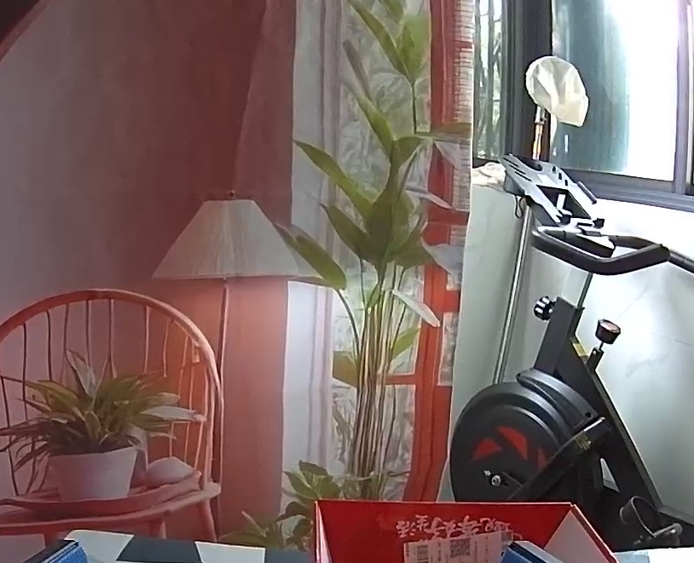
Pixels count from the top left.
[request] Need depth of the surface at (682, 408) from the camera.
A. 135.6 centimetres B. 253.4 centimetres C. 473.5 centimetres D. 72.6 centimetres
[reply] A.
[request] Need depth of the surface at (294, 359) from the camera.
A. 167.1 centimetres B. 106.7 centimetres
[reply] B.
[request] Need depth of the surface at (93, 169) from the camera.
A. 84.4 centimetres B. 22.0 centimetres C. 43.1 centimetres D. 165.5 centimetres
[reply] A.
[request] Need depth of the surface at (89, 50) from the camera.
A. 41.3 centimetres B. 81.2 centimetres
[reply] B.
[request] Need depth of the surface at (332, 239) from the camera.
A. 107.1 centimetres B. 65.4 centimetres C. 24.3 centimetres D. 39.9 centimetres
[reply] A.
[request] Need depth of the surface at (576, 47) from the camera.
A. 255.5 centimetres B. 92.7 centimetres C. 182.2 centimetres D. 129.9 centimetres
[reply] C.
